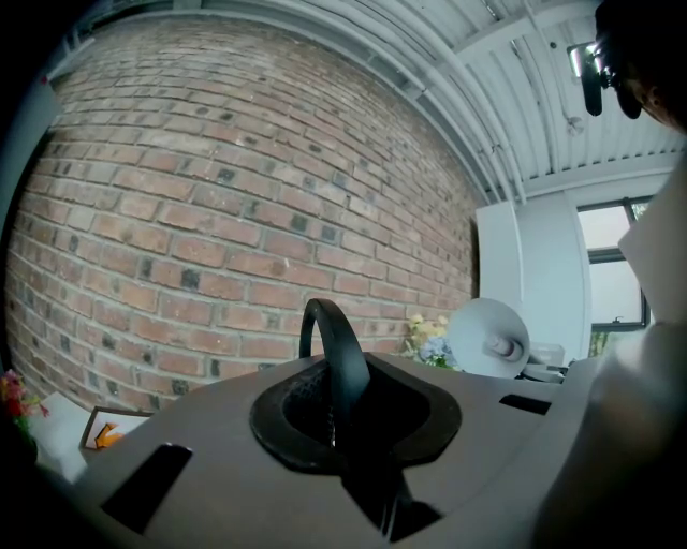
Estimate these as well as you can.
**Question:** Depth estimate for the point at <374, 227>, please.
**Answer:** 49.1 cm.

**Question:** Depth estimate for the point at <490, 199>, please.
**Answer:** 147.3 cm.

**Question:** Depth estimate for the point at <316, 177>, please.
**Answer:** 39.3 cm.

